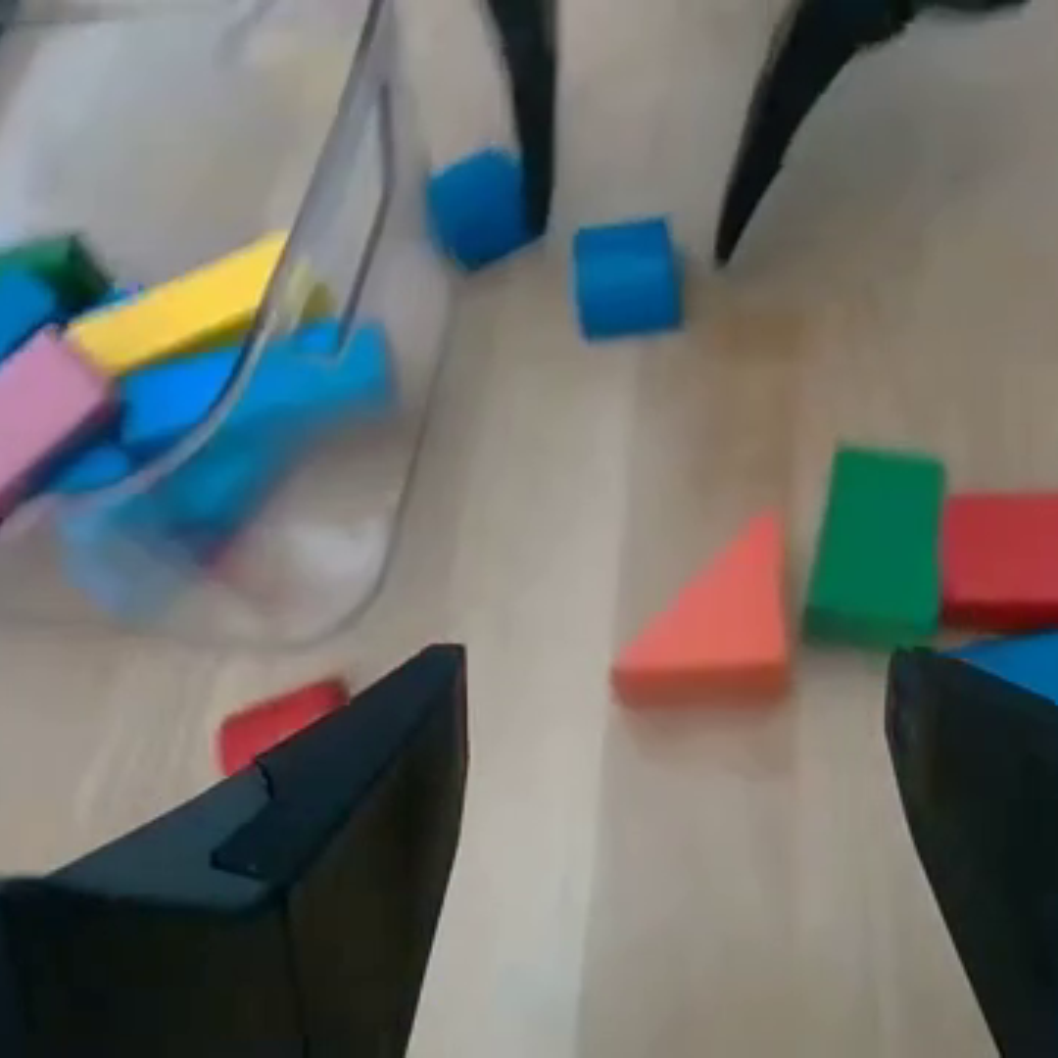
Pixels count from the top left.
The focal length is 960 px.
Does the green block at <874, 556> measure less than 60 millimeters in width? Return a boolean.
True
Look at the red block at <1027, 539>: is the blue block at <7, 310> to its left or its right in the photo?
Left
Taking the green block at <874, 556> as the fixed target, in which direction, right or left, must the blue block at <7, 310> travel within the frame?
Right
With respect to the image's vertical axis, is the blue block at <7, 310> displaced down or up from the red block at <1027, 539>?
Up
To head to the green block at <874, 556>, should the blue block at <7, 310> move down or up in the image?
Down
